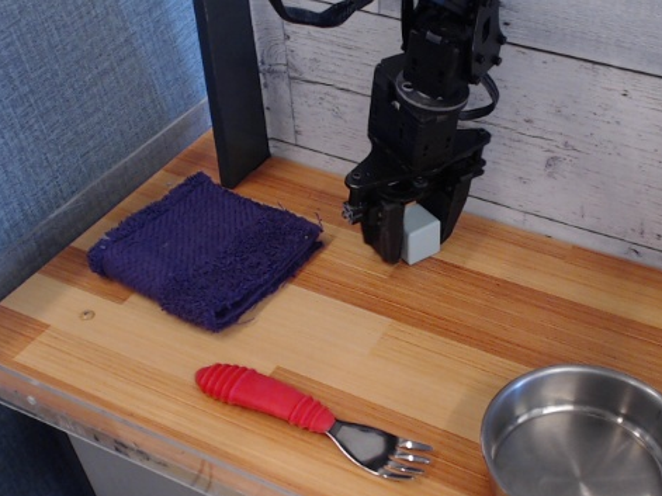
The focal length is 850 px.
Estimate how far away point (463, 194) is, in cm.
51.9
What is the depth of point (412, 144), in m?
0.469
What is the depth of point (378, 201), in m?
0.482
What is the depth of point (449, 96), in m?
0.445
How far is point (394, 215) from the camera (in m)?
0.488
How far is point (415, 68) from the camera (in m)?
0.442
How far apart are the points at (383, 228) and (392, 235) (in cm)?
1.1
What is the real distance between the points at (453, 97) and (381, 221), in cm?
8.1
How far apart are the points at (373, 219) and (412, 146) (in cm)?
5.0
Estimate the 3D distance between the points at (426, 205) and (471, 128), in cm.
5.8
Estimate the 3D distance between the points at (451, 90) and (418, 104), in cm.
1.9
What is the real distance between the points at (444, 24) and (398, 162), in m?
0.081
